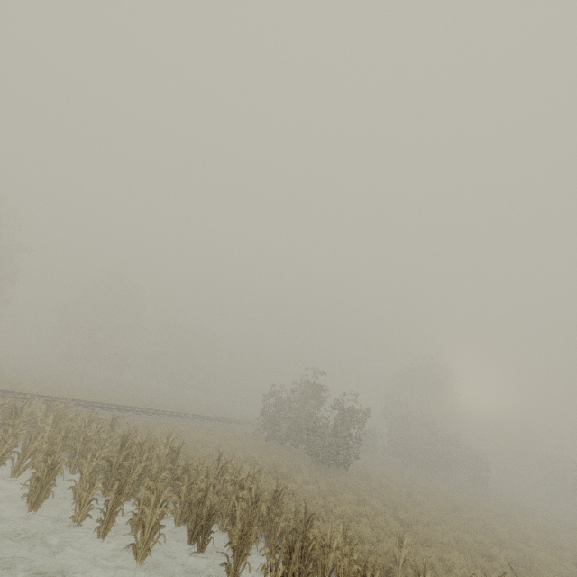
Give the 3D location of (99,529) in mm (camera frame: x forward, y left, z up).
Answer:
(6773, 4434, -5662)

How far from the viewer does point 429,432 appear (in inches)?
1372

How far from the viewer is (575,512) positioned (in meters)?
33.8

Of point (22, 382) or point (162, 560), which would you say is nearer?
point (162, 560)

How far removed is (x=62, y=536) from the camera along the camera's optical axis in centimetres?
688

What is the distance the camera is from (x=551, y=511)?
30.8 metres

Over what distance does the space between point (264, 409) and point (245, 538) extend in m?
20.4

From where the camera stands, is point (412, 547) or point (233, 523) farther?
point (412, 547)

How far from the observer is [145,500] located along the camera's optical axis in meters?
7.64

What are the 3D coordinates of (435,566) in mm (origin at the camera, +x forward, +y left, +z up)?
(9523, -4866, -9181)

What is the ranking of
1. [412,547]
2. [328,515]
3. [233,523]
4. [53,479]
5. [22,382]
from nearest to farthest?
[53,479] < [233,523] < [412,547] < [328,515] < [22,382]

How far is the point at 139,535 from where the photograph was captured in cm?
764

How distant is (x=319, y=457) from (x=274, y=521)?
1395cm

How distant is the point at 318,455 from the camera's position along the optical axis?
2106 centimetres

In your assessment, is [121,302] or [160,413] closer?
[160,413]

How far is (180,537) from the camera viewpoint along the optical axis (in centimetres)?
801

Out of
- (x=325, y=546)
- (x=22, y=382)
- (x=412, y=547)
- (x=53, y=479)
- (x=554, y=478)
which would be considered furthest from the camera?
(x=554, y=478)
